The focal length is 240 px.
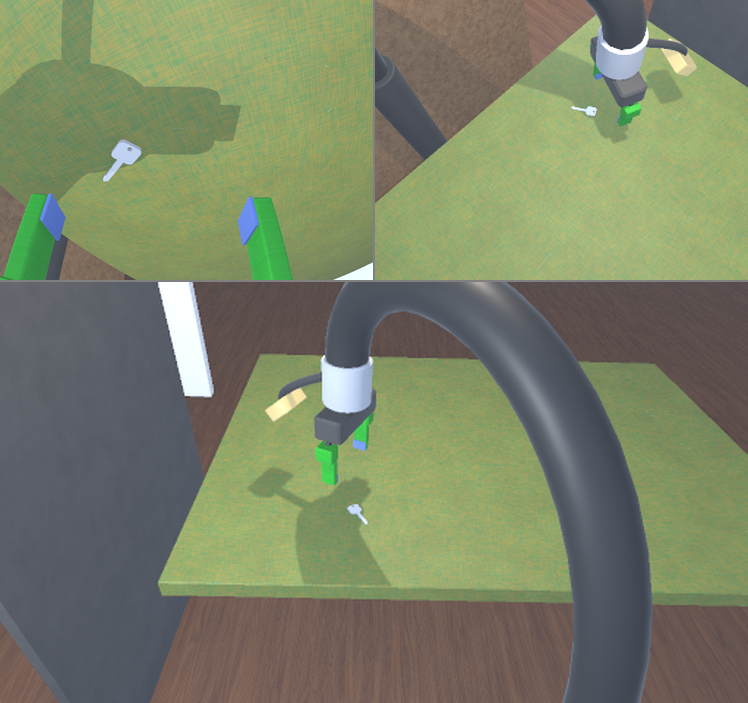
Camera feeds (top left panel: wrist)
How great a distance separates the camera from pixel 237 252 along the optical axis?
1.086ft

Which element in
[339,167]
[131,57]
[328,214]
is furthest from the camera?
[328,214]

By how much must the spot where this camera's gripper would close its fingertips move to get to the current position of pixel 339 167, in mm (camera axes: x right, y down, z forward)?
(180, -7, 104)

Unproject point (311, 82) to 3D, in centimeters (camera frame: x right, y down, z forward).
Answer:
(9.0, -4.1, 15.6)

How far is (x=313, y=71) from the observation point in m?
0.15

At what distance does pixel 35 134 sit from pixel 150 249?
222mm

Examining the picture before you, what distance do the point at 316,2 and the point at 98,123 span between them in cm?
16.9

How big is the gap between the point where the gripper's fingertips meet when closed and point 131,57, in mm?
89

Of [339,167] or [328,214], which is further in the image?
[328,214]

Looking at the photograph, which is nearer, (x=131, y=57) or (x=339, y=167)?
(x=131, y=57)

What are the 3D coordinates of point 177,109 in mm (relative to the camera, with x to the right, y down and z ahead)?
(-6, -21, 165)

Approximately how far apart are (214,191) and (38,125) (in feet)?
0.55

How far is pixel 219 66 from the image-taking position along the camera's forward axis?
14.6 cm

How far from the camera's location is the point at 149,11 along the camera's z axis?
0.395 feet

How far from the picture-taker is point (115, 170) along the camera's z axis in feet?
0.64

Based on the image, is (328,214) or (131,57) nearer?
(131,57)

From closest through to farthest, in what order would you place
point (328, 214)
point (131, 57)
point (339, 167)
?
point (131, 57)
point (339, 167)
point (328, 214)

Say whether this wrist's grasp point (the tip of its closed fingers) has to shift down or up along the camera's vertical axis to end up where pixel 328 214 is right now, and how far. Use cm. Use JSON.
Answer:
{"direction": "down", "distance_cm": 6.7}

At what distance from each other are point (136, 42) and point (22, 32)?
0.07 m

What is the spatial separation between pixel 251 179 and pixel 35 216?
180 mm

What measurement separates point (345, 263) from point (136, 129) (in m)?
0.66

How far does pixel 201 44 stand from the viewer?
13.6cm

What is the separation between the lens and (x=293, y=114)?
0.17m

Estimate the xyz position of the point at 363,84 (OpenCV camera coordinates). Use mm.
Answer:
(145, -44, 158)

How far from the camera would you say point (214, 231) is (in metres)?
0.28

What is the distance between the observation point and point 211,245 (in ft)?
1.00
